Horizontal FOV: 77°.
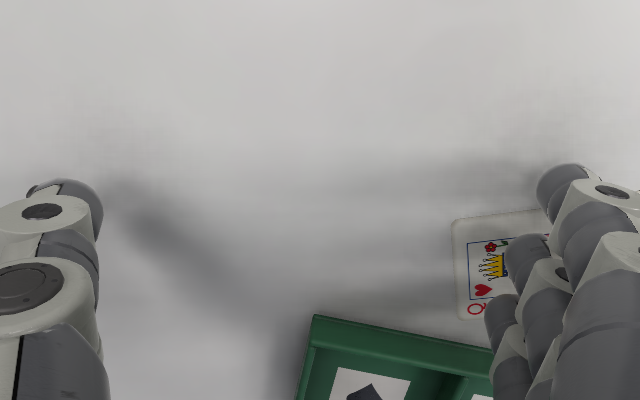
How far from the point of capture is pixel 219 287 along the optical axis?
0.205 m

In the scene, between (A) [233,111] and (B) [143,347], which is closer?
(A) [233,111]

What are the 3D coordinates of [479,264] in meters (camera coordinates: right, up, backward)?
(0.074, -0.030, -0.187)

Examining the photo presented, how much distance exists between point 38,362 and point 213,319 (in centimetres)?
14.3

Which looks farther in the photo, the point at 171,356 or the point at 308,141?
the point at 171,356

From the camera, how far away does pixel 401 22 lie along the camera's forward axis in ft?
0.483

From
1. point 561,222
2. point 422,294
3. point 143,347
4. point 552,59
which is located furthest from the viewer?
point 143,347

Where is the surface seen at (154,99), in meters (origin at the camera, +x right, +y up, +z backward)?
(-0.068, 0.041, -0.167)

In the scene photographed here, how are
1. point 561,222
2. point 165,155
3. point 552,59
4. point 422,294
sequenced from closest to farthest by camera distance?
point 561,222 → point 552,59 → point 165,155 → point 422,294

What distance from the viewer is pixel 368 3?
0.477 ft

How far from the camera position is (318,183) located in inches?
6.96

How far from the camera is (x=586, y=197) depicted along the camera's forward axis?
115mm

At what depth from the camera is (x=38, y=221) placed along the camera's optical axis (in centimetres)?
12.1

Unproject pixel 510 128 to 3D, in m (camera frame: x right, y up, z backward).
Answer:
(0.076, 0.028, -0.160)

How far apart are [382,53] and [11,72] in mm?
151

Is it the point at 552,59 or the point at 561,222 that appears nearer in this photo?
the point at 561,222

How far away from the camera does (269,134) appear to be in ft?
0.555

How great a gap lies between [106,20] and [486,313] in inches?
7.62

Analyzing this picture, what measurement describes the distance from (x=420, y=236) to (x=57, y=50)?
17.0cm

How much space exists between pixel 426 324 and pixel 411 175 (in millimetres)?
82

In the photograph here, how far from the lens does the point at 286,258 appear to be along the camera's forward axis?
0.195m

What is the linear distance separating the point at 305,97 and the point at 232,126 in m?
0.033

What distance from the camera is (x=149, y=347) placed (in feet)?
0.746
